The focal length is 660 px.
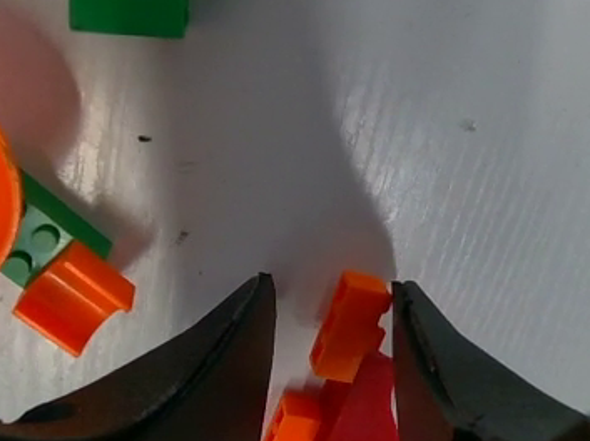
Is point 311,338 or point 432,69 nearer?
point 432,69

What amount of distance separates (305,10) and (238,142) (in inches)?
1.20

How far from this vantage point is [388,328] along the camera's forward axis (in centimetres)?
16.1

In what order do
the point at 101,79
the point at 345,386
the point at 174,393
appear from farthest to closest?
the point at 345,386 → the point at 101,79 → the point at 174,393

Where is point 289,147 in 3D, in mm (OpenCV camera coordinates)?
(-1, -16, 142)

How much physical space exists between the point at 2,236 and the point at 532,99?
110 millimetres

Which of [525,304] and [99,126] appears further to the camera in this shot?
[525,304]

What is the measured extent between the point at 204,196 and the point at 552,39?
0.083 meters

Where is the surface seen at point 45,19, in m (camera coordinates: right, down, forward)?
(-0.047, -0.038, 0.127)

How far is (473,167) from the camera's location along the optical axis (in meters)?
0.148

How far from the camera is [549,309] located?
6.55 inches

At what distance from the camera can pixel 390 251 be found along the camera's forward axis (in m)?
0.154

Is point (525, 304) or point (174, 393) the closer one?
point (174, 393)

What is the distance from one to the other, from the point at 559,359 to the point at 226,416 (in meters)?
0.111

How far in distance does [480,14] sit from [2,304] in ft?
0.396

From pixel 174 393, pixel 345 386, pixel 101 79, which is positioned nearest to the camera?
pixel 174 393

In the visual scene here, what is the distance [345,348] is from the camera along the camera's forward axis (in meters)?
0.154

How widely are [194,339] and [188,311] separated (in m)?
0.050

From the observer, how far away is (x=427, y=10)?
133mm

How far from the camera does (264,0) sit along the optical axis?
5.08 inches

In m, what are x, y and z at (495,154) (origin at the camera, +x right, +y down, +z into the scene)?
(0.046, -0.015, 0.147)

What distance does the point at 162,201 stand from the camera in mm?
143

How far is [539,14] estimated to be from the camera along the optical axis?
0.445 feet
